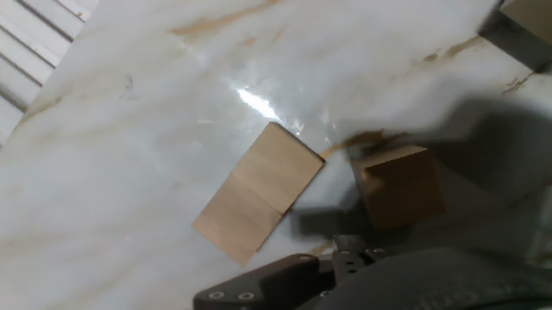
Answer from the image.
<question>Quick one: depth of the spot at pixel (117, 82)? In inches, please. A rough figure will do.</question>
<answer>13 in</answer>
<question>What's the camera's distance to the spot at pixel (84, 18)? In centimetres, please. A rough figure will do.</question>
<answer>33 cm</answer>
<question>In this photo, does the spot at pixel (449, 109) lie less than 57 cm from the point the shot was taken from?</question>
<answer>yes</answer>
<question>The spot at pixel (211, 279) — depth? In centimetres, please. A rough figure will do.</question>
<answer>34 cm</answer>
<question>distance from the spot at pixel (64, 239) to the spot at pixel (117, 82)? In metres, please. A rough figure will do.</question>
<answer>0.15 m</answer>
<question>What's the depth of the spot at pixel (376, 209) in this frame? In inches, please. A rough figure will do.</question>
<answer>11 in</answer>
